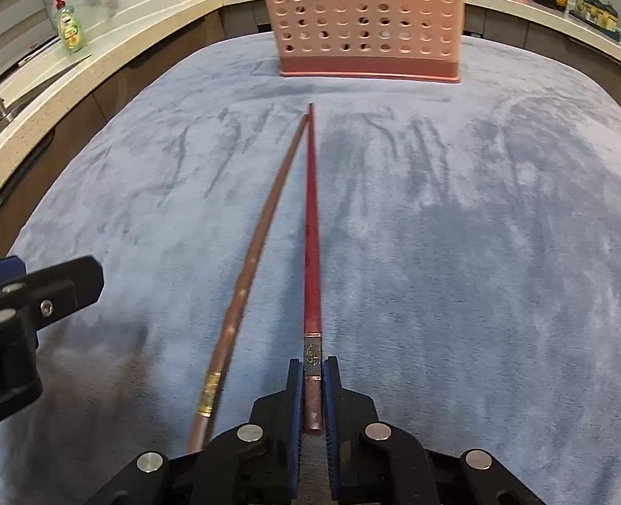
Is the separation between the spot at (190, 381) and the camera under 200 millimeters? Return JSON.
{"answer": true}
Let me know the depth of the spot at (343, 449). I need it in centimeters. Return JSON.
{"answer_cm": 6.8}
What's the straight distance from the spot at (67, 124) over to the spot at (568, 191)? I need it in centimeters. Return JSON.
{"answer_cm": 59.2}
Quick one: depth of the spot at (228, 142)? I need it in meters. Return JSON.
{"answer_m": 0.238}
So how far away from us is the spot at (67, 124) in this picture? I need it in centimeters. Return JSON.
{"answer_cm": 35.9}
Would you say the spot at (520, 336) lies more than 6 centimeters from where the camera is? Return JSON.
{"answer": true}
